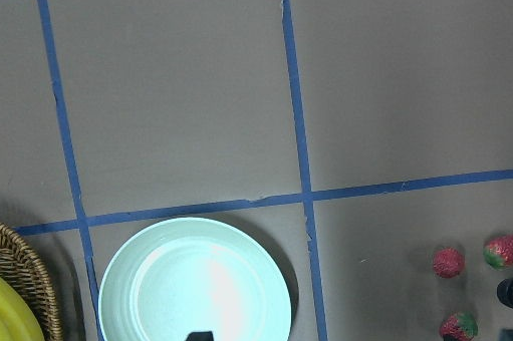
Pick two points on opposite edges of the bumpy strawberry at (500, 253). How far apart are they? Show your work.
Actual size: about 3.1 cm
Edge pixels: (500, 237), (500, 268)
Apparent size = 268 - 237 = 31 px
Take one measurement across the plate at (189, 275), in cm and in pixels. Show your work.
Actual size: about 19.7 cm
Edge pixels: (100, 286), (289, 326)
Apparent size = sqrt((289 - 100)^2 + (326 - 286)^2) = 193 px
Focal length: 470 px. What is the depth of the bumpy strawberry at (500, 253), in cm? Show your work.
Distance = focal length * actual size / apparent size = 470 * 3.1 / 31 = 47.0 cm
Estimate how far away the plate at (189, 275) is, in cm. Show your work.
Distance = focal length * actual size / apparent size = 470 * 19.7 / 193 = 48.0 cm
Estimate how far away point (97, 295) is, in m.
0.50
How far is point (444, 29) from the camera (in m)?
0.46
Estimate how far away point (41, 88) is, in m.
0.47
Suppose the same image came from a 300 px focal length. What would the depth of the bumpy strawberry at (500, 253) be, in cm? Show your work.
Distance = focal length * actual size / apparent size = 300 * 3.1 / 31 = 30.0 cm
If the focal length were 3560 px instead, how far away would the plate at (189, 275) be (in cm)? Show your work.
Distance = focal length * actual size / apparent size = 3560 * 19.7 / 193 = 363.4 cm
